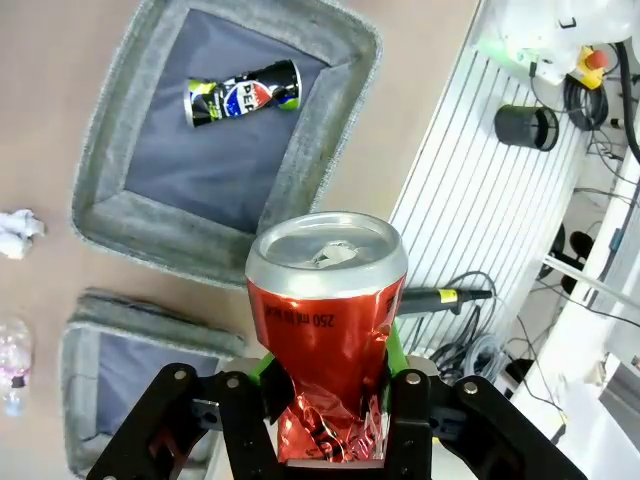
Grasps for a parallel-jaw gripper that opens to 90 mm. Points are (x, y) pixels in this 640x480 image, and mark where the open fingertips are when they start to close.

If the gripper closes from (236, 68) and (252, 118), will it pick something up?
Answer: Yes

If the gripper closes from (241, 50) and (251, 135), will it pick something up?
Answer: Yes

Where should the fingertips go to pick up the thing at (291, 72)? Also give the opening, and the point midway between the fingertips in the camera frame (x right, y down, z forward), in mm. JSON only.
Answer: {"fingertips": [[236, 64], [246, 124]], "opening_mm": 63, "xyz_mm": [-82, -150, 335]}

